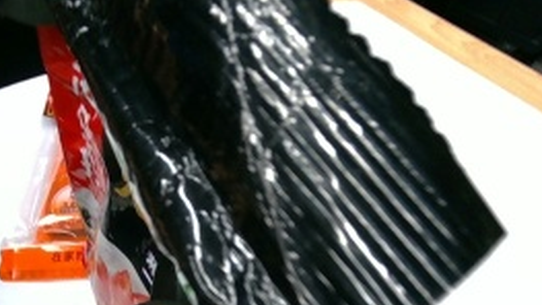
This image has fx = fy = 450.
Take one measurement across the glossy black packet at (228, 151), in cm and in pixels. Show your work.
Physical size ≈ 4.2 cm
Opposite edges: (141, 201), (383, 64)
Size in the image = √((383 - 141)² + (201 - 64)²) = 278 px
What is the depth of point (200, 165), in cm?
7.0
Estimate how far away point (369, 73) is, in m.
0.062
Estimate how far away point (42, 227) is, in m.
0.343
